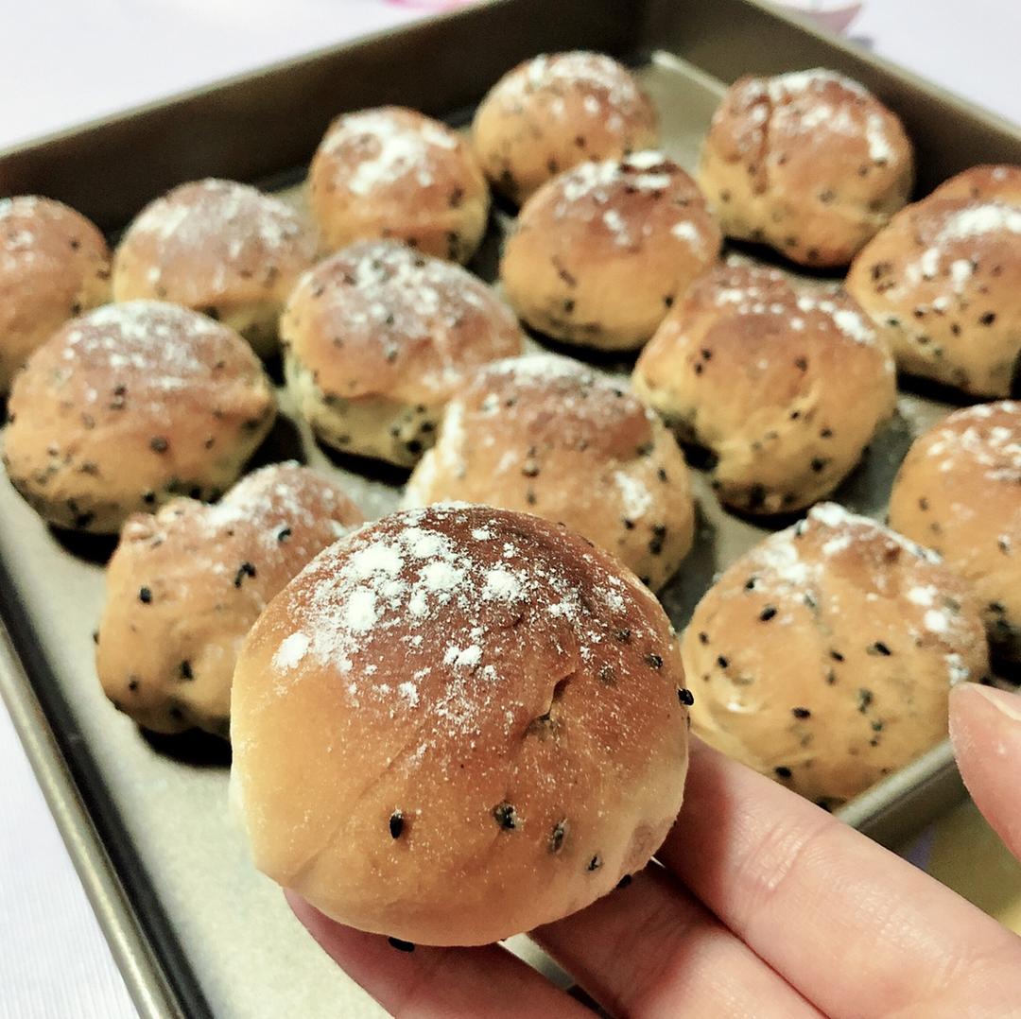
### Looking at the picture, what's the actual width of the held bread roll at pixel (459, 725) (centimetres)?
5.6 centimetres

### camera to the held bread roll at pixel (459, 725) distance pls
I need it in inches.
7.1 inches

